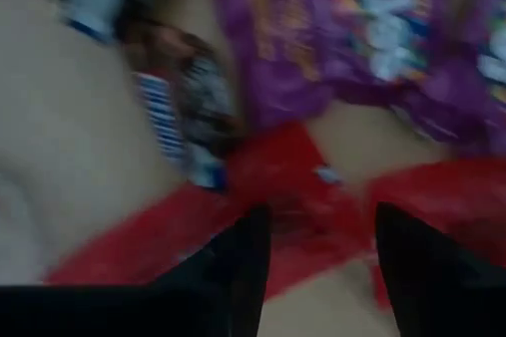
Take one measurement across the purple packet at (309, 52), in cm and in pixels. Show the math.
Real span ≈ 5.9 cm
Opposite edges: (235, 52), (428, 52)
Span in pixels = 428 - 235 = 193 px
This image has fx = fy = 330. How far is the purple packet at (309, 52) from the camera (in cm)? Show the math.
Distance from the camera = focal length * real span / span in pixels = 330 * 5.9 / 193 = 10.1 cm
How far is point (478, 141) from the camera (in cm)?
10.6
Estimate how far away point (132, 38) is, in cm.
9.1
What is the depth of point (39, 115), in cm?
11.5
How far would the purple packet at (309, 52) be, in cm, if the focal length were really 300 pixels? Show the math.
Distance from the camera = focal length * real span / span in pixels = 300 * 5.9 / 193 = 9.2 cm
